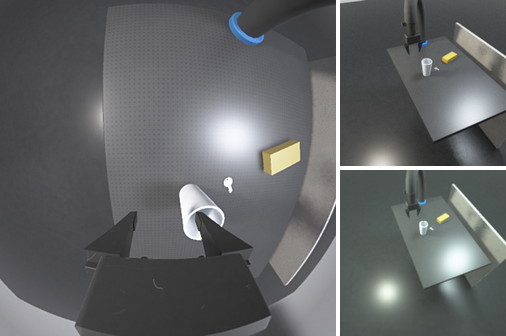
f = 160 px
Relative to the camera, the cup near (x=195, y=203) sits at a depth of 241 millimeters.
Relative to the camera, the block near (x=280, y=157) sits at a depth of 302 millimeters.
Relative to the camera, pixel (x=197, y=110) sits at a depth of 287 millimeters.
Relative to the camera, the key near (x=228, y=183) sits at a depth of 337 millimeters.
